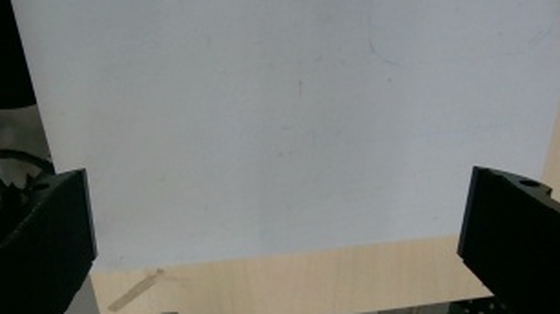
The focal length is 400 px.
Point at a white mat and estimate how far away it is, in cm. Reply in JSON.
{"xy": [285, 84], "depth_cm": 37.6}
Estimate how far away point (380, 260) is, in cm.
48.3
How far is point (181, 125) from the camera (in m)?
0.38
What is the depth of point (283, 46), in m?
0.36
